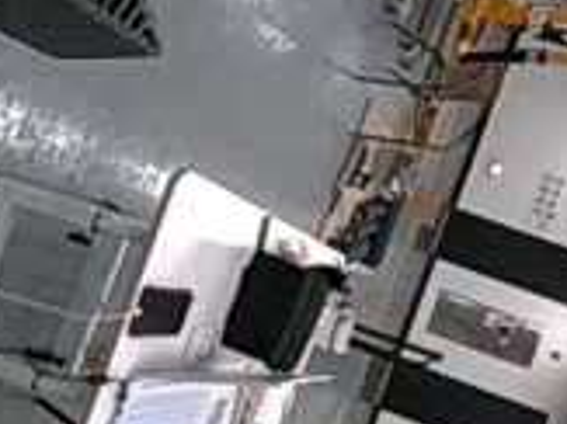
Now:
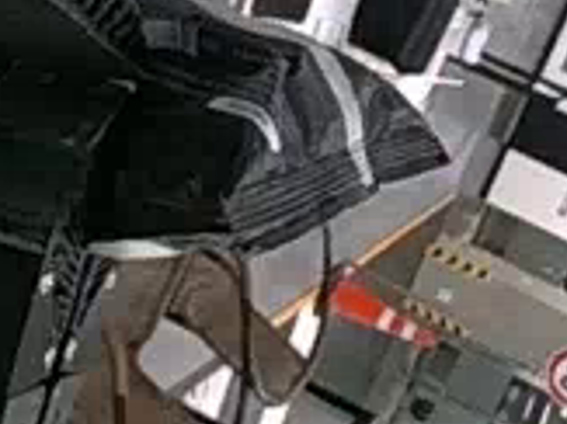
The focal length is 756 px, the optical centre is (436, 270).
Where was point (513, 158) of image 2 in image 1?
[385, 418]
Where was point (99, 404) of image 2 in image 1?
out of view
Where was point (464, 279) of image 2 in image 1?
out of view
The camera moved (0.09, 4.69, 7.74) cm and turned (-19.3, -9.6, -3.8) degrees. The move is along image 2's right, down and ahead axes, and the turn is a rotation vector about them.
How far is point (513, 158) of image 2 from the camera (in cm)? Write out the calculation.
In image 1: (385, 418)
Lens distortion: small
With the camera's turn undone = (385, 418) rotated by (19.3, 9.6, 3.8) degrees = (512, 161)
Disparity in y = 161 − 158 = 3 px, too small to triangulate
Depth by eye ≈ 910.5 cm
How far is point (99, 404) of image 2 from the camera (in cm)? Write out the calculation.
In image 1: out of view, so can't triangulate
Depth by eye ≈ 162.6 cm
